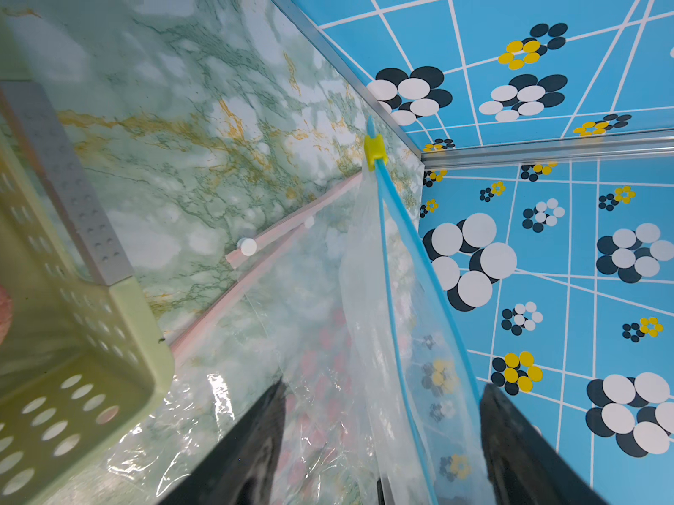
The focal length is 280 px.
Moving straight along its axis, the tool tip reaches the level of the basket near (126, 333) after 4.5 cm.
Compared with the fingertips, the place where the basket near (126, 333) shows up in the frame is higher.
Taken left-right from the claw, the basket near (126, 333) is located 12.7 cm to the left.
